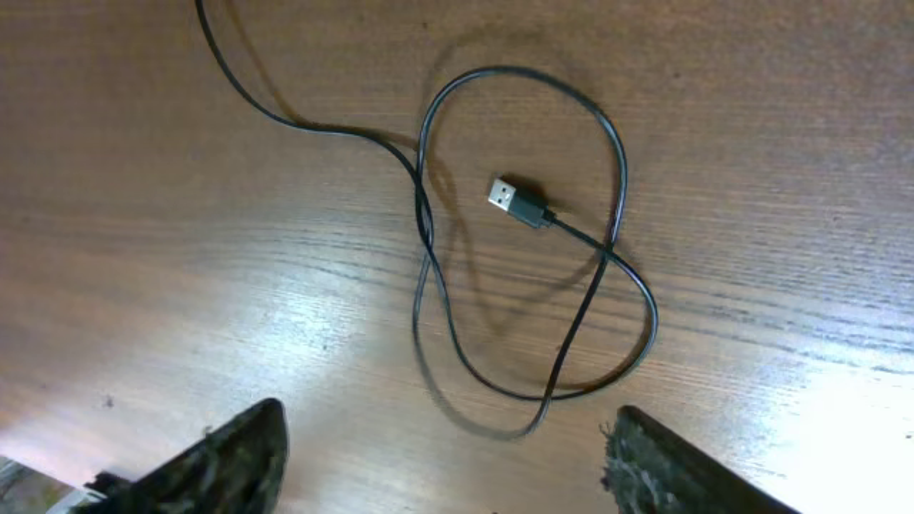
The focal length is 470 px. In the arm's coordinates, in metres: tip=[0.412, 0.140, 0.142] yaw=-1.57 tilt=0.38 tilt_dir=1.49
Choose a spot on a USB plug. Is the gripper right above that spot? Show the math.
USB plug: pixel (516, 200)
Where the gripper would land: (567, 219)
Error right in the picture ~ -0.024 m
Error up in the picture ~ 0.008 m
Picture right, in the arm's axes = (cos(yaw), sin(yaw)) = (cos(-1.57), sin(-1.57)) = (0.001, -1.000)
Picture up, in the arm's axes = (-sin(yaw), cos(yaw)) = (1.000, 0.001)
Move = error right * picture right + error up * picture up = -0.024 * (0.001, -1.000) + 0.008 * (1.000, 0.001) = (0.008, 0.024) m
Goal = tip + move = (0.412, 0.140) + (0.008, 0.024) = (0.420, 0.164) m
Length of the move = sqrt(0.008**2 + 0.024**2) = 0.025 m
Lined up (within 0.02 m)? 0.025 >= 0.02, so no
